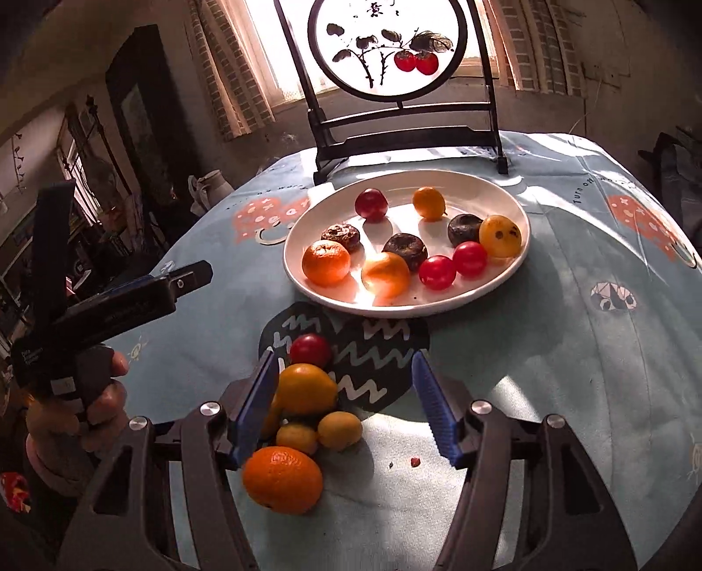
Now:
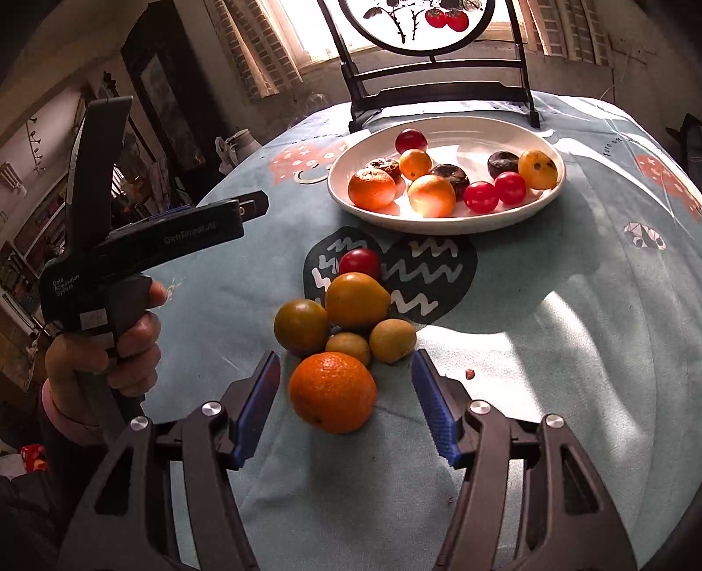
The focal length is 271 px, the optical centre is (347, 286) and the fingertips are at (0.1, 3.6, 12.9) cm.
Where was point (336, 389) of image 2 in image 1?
[285, 479]
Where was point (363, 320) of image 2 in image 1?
[311, 411]
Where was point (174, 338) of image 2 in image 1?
[140, 405]
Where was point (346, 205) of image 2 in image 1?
[297, 284]
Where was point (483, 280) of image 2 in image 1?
[434, 365]
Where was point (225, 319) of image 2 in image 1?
[187, 391]
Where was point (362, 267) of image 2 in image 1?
[312, 355]
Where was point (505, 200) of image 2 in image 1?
[463, 273]
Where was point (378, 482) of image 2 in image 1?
[330, 555]
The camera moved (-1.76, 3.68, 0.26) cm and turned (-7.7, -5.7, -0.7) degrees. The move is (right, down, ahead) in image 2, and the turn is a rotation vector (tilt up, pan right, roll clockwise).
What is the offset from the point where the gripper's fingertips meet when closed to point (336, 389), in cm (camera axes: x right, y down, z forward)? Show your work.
In image 1: (285, 479)
Lens distortion: too large to triangulate
Depth ≈ 12.1 cm
Right of the camera ≈ -0.5 cm
Down from the camera ≈ 4.8 cm
From the fingertips = (right, down, depth) - fingertips = (-0.5, 4.8, 12.1) - (0.1, 3.6, 12.9) = (-0.6, 1.2, -0.8) cm
Between the fingers? yes
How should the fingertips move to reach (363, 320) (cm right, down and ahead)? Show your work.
In image 1: (311, 411)
Lens distortion: too large to triangulate
Depth ≈ 16.7 cm
Right of the camera = (x - centre x) × depth / focal length = (363 - 347) × 16.7 / 271 = 1.0 cm
Down from the camera = (y - centre y) × depth / focal length = (320 - 286) × 16.7 / 271 = 2.1 cm
From the fingertips = (right, down, depth) - fingertips = (1.0, 2.1, 16.7) - (0.1, 3.6, 12.9) = (0.9, -1.5, 3.8) cm
Between the fingers? no
